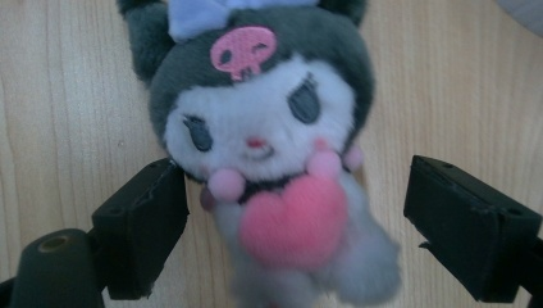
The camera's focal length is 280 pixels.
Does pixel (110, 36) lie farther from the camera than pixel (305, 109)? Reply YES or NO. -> YES
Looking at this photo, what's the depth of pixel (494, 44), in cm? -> 13.0
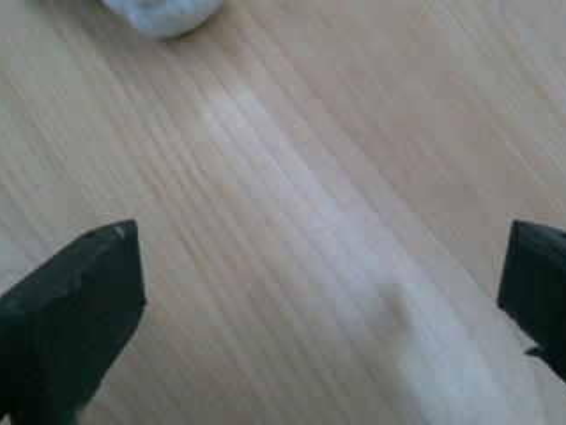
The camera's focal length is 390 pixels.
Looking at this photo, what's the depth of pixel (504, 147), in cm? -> 15.4
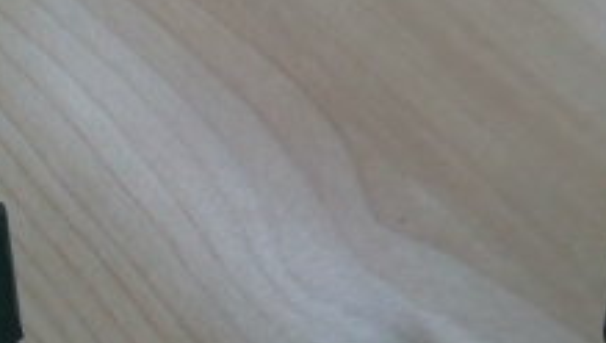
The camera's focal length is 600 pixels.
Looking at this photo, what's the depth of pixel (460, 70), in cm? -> 16.7
